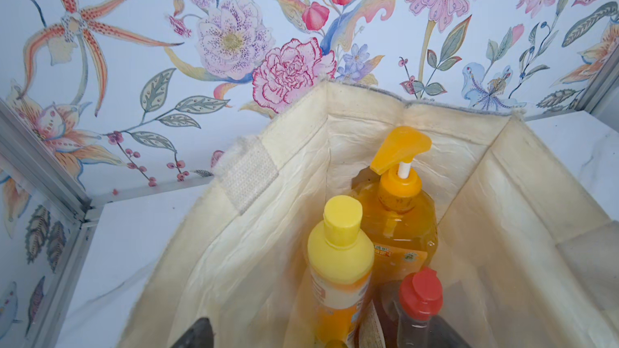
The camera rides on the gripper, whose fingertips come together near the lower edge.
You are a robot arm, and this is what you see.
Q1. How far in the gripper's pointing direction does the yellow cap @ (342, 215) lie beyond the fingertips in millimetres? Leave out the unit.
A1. 95

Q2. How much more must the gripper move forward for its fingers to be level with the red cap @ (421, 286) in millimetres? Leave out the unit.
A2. 76

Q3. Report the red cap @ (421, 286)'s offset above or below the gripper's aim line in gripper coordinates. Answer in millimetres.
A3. 61 down

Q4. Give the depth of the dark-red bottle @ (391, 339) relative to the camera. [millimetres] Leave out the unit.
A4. 226

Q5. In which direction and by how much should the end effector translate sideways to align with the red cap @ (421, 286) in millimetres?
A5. 70 right

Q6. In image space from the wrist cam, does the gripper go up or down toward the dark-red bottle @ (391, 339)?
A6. down

